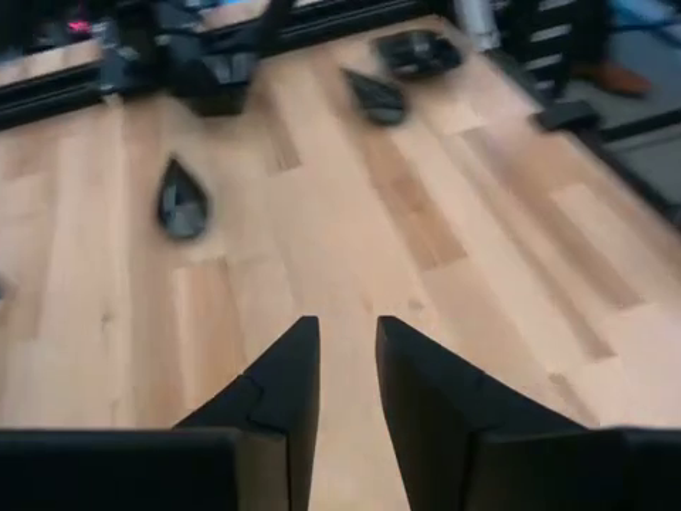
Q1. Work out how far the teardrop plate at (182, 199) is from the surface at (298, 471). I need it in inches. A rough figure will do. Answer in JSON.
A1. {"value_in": 14}

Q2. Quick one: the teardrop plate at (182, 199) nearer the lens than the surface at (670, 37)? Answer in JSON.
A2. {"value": true}

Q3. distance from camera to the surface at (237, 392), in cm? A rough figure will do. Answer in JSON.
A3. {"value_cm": 7}

